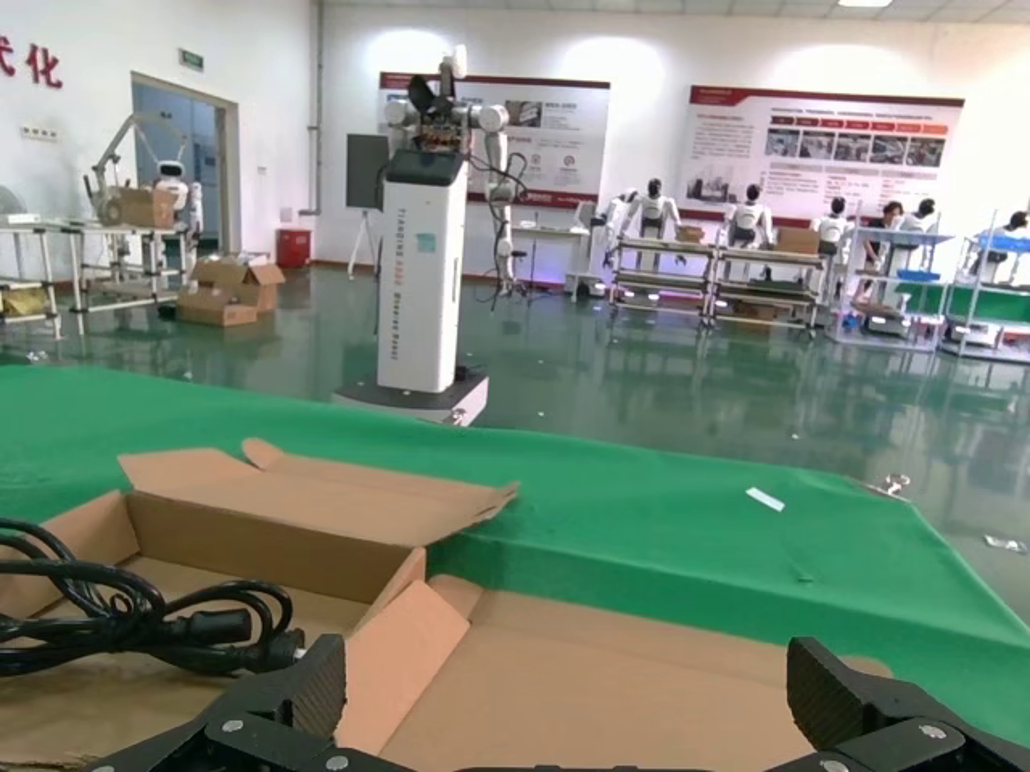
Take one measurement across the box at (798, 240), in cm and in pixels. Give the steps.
Actual size ≈ 34.0 cm
Opposite edges: (778, 239), (818, 242)
Apparent size = √((818 - 778)² + (242 - 239)²) = 40 px
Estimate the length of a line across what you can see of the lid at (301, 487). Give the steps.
Actual size ≈ 31.7 cm
Opposite edges: (121, 456), (482, 520)
Apparent size = √((482 - 121)² + (520 - 456)²) = 367 px
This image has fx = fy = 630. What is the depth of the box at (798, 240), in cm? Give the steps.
Distance from the camera = focal length × actual size / apparent size = 630 × 34.0 / 40 = 535.5 cm
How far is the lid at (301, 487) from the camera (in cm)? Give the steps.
Distance from the camera = focal length × actual size / apparent size = 630 × 31.7 / 367 = 54.4 cm
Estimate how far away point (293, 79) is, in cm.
646.7
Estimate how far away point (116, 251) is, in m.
4.78
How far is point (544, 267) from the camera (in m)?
6.45
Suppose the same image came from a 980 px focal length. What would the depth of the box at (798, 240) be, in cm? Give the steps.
Distance from the camera = focal length × actual size / apparent size = 980 × 34.0 / 40 = 833.0 cm
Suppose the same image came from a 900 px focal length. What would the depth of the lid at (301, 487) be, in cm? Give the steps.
Distance from the camera = focal length × actual size / apparent size = 900 × 31.7 / 367 = 77.7 cm
